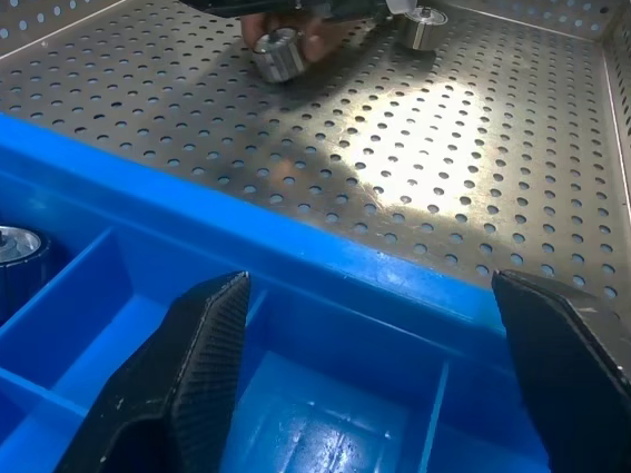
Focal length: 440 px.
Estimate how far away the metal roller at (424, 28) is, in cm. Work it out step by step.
True span ≈ 3.3 cm
Edges: (402, 23), (443, 33)
Apparent span = √((443 - 402)² + (33 - 23)²) = 42 px
Distance = focal length · true span / apparent span = 440 · 3.3 / 42 = 34.6 cm
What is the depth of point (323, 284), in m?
0.121
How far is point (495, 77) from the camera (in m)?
0.343
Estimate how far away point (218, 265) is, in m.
0.133
